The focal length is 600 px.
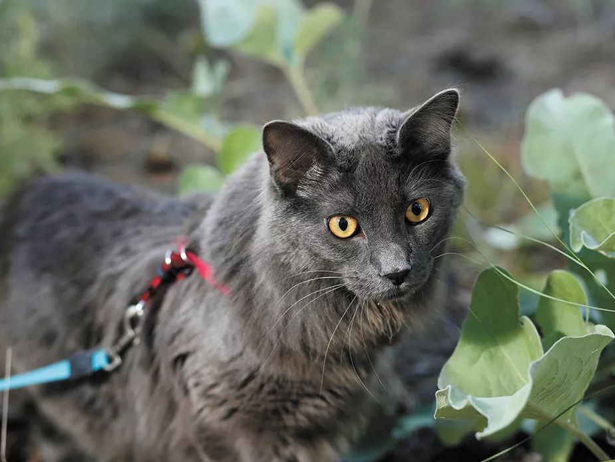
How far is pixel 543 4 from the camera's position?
5932 mm

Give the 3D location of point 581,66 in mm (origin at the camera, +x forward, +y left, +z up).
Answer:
(4855, -2229, 1334)

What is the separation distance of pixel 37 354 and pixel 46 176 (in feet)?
2.56

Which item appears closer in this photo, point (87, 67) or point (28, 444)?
point (28, 444)

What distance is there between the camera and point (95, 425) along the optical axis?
2.16 metres

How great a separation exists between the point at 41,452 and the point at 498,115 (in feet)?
12.1

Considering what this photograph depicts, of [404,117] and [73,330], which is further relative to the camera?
[73,330]

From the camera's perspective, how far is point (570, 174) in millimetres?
1969

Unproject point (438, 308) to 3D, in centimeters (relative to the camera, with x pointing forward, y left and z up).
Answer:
(184, -40, -24)

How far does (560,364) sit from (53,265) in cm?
169

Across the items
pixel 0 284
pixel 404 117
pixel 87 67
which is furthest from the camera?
pixel 87 67

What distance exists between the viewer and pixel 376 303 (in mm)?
1592

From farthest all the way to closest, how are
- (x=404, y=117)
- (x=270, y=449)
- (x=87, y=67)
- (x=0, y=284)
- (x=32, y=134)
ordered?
(x=87, y=67)
(x=32, y=134)
(x=0, y=284)
(x=270, y=449)
(x=404, y=117)

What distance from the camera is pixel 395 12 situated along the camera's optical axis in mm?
6155

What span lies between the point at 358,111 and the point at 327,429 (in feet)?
3.17

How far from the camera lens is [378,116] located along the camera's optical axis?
1560 mm

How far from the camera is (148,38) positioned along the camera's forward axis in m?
5.02

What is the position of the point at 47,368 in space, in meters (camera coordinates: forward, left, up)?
(2.00, 0.86, -0.45)

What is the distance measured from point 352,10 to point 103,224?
160 inches

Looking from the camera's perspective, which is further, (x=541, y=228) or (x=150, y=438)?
(x=541, y=228)

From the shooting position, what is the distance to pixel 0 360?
227 centimetres

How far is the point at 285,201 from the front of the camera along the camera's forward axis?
1.50m

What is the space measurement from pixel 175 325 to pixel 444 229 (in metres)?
0.85
